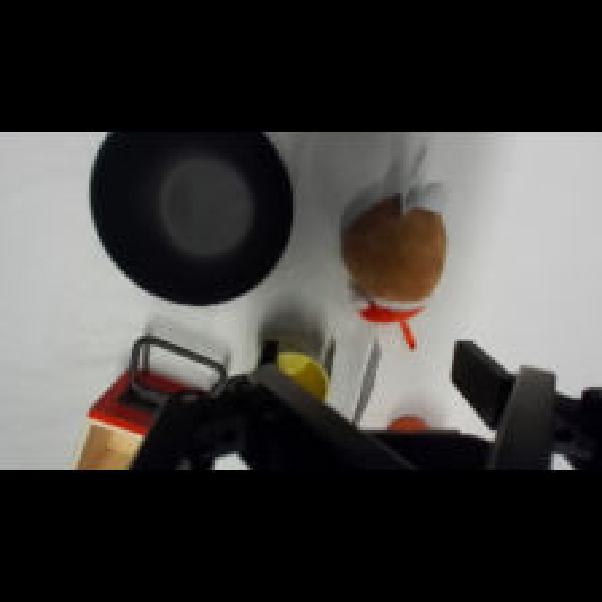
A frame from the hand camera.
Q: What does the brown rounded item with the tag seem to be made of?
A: Soft plush fabric
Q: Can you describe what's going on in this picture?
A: A robot gripper's dark jaws reach over a white surface scattered with objects. There is a round black dish, a brown rounded toy-like item with a red end and a tag, a yellow cup-like object, and a red-topped wooden item with a black handle. Part of something orange-red also peeks out near the gripper.
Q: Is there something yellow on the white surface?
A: Yes, there is a yellow cup-like object.
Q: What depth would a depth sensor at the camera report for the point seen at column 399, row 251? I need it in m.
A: 0.281
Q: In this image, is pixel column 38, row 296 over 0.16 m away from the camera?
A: yes
